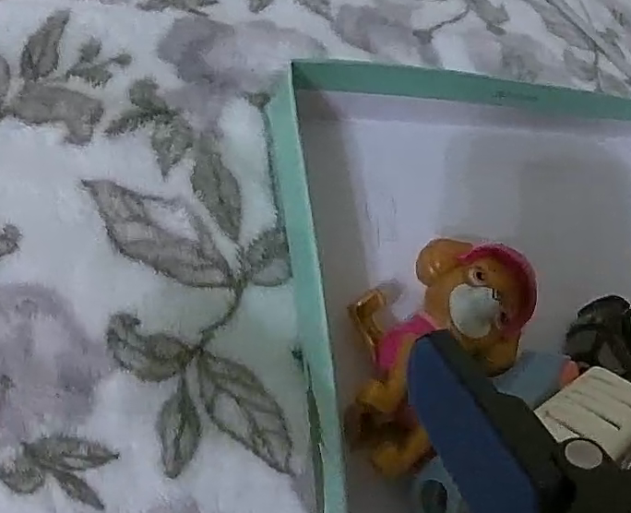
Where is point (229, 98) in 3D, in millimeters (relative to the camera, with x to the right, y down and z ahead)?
(-33, -62, 216)

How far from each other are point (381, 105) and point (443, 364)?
0.475 feet

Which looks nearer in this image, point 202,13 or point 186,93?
point 186,93

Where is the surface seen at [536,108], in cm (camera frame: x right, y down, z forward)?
(10.9, -6.5, 25.3)

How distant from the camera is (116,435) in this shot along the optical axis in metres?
0.158

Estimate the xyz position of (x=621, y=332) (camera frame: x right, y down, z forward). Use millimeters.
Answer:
(117, 32, 192)

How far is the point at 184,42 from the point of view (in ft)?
0.708

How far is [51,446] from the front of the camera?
14.9cm

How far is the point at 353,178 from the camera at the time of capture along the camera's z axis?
21.7 centimetres

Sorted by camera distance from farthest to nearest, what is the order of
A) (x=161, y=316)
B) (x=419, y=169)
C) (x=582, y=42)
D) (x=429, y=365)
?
(x=582, y=42) → (x=419, y=169) → (x=161, y=316) → (x=429, y=365)

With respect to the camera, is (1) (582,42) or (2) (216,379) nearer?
(2) (216,379)

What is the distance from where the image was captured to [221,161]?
0.204 m

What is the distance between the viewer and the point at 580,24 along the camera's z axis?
1.087ft

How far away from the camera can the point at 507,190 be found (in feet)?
0.796

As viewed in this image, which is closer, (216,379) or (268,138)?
(216,379)

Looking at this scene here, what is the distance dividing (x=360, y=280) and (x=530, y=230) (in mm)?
89

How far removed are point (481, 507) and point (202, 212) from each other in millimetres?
139

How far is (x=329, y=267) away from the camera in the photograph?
0.200 m

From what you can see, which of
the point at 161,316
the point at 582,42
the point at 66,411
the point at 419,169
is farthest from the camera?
the point at 582,42

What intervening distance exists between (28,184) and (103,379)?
0.242 feet

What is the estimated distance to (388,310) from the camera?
20.0cm

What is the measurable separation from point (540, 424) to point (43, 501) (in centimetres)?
13.4

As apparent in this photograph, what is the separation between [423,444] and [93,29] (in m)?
0.196
